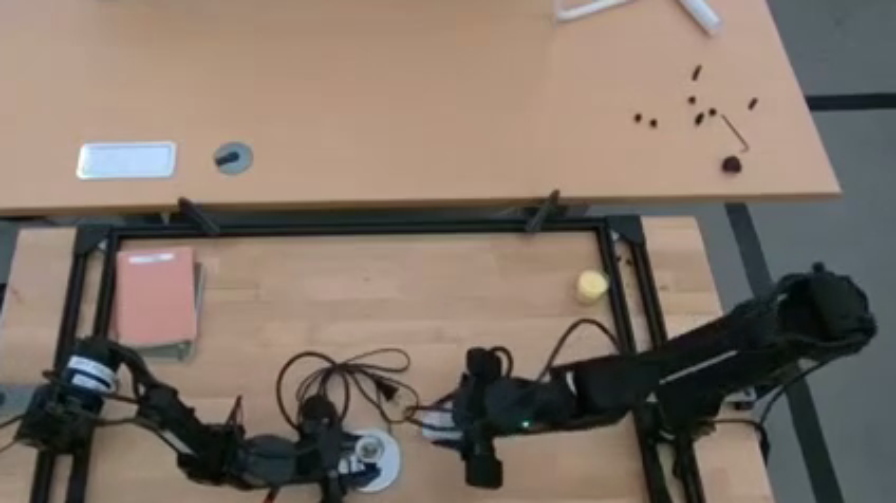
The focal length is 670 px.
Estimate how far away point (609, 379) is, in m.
0.784
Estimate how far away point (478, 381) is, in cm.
91.9
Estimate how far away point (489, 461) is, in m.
0.879
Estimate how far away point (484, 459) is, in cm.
87.3
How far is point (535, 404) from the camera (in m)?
0.768
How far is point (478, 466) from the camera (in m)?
0.870
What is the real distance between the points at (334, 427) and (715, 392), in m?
0.503
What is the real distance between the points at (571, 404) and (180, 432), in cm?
46.0
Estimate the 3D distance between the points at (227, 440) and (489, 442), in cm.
35.3
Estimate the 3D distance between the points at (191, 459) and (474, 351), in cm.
40.3
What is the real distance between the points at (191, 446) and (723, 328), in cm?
61.8
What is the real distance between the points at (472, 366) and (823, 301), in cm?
40.3
